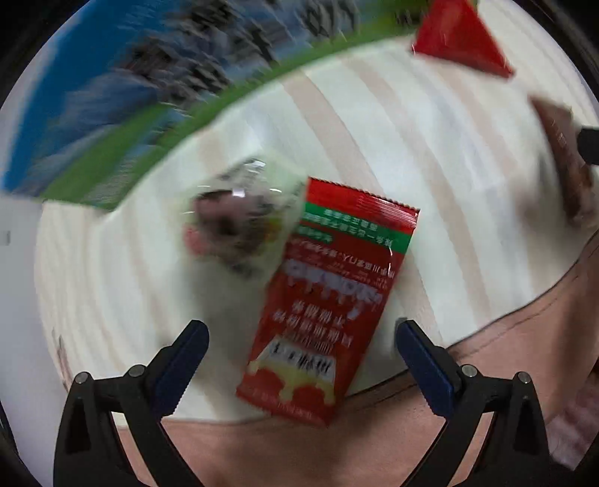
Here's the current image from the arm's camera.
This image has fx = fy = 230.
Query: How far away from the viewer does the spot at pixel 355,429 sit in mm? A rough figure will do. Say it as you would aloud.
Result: eighty-nine millimetres
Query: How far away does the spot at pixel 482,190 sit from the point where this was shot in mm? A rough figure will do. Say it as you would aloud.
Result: seventy-three millimetres
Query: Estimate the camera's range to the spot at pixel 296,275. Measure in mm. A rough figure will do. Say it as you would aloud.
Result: ninety-one millimetres
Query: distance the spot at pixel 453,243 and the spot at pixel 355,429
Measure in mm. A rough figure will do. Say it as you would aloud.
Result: one hundred millimetres
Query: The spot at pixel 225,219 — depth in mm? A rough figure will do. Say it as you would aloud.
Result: ninety-seven millimetres
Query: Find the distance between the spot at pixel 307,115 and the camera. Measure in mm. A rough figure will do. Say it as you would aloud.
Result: eighty-seven millimetres
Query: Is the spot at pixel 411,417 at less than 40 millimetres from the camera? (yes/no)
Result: no
